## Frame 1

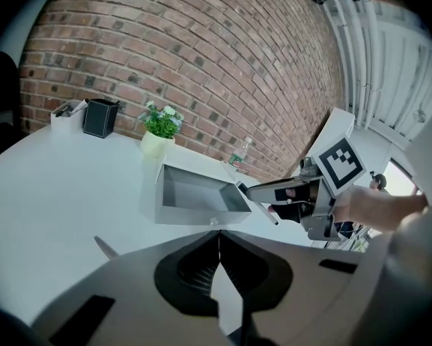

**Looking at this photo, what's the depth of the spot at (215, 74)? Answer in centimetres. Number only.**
39.6

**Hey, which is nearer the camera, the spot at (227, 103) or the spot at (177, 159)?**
spot at (177, 159)

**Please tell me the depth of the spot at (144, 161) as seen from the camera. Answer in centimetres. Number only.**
32.4

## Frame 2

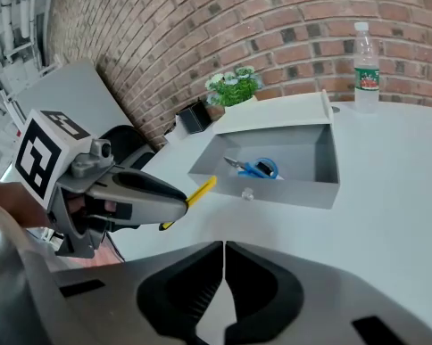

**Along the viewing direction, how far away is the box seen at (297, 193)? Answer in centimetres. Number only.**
15.0

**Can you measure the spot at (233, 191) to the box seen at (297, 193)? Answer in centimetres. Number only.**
10.3

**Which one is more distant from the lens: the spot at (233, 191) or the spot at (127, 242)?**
spot at (127, 242)

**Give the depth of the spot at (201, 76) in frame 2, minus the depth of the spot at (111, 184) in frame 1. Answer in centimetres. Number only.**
29.7

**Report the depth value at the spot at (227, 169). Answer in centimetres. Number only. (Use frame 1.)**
42.5

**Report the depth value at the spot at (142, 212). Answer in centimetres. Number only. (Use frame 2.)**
12.1

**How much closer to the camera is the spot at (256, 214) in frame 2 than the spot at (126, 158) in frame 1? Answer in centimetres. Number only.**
9.5

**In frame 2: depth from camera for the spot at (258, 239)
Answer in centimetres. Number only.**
16.3

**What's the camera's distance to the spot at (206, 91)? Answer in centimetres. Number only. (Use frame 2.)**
53.0

